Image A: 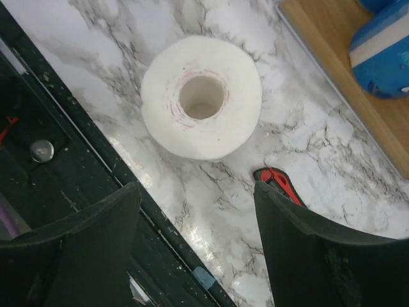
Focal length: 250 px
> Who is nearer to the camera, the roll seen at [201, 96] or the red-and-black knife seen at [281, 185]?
roll
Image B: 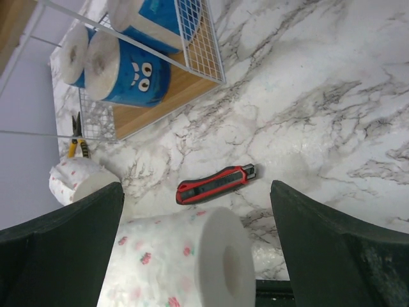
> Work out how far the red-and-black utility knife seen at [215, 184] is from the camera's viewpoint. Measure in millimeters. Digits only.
374
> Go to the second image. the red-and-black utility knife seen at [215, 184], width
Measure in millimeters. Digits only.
32
